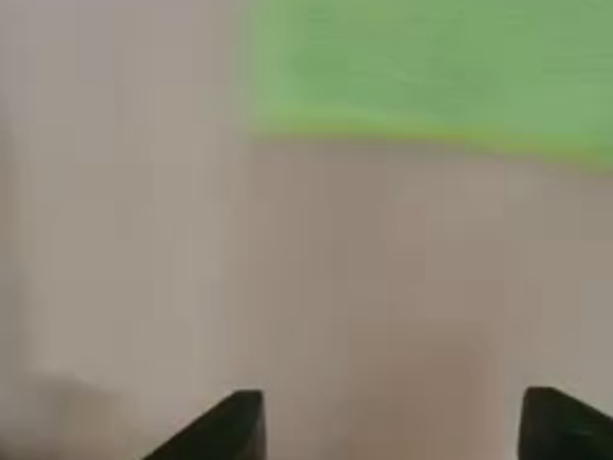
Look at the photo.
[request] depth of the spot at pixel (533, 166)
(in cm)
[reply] 21.6 centimeters
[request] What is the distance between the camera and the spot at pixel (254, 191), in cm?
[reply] 25.6 centimeters
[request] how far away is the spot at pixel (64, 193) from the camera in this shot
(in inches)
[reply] 11.5 inches
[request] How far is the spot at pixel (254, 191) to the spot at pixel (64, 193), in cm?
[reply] 8.0 centimeters
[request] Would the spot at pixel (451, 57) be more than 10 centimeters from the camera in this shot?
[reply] yes
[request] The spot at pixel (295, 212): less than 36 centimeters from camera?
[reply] yes
